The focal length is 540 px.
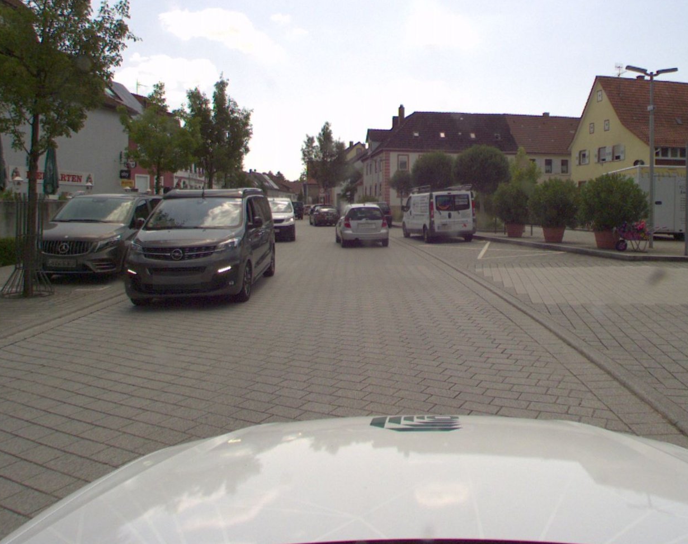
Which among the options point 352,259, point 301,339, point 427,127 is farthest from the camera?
point 427,127

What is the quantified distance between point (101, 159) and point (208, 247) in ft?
93.7

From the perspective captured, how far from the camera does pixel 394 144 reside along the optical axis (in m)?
56.1

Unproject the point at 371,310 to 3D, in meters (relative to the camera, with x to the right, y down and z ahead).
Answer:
(0.47, 0.56, 8.35)

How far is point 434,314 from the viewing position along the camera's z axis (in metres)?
7.82

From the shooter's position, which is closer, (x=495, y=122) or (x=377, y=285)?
(x=377, y=285)

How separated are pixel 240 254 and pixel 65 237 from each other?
4.42 metres

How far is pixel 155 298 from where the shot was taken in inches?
384

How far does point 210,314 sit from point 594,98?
46.8 m

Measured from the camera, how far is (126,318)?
8697 millimetres

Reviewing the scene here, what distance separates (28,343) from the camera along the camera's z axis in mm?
7242

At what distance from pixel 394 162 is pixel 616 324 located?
50656mm

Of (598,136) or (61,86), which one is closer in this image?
(61,86)

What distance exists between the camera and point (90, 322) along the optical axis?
8.38 metres

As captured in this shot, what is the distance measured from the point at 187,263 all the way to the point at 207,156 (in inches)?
613

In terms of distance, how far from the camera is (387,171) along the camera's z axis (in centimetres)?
5583

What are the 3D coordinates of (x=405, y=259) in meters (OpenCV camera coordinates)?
(1.86, -0.37, 15.73)

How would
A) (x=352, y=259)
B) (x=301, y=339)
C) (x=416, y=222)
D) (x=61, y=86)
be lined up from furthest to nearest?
(x=416, y=222)
(x=352, y=259)
(x=61, y=86)
(x=301, y=339)

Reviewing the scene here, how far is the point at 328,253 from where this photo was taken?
61.0 feet

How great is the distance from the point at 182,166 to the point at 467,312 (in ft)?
38.8

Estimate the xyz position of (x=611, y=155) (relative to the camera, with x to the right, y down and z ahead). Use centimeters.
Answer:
(2305, -974, 4341)

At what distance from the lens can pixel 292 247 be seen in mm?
21874

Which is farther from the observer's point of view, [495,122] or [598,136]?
[495,122]
